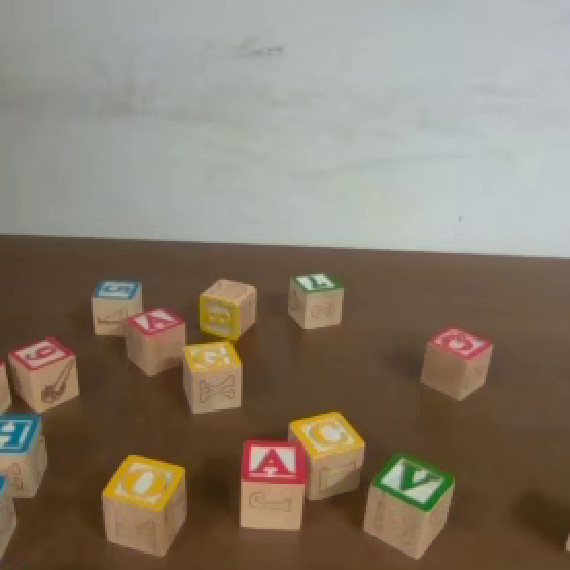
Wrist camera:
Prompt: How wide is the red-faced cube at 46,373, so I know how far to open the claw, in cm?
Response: 3.6

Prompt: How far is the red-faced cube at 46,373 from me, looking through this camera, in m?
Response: 0.398

